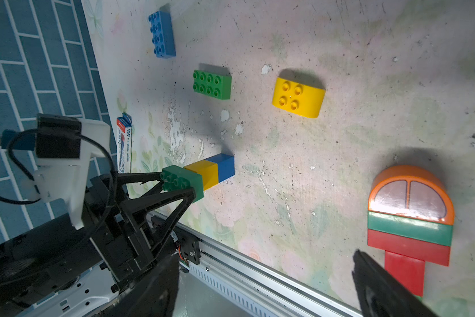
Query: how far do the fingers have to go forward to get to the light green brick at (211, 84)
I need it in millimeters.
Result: Approx. 241 millimeters
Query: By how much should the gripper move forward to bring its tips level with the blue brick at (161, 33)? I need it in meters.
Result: Approx. 0.326 meters
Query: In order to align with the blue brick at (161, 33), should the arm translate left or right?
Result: Left
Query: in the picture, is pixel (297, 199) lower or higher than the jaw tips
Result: Higher
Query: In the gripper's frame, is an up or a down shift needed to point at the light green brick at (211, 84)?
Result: Up
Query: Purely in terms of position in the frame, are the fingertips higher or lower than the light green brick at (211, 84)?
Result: Lower
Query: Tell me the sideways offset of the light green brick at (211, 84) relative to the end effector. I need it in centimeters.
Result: 7.7 centimeters left
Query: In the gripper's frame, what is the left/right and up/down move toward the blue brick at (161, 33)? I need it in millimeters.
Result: 179 millimeters left / 110 millimeters up
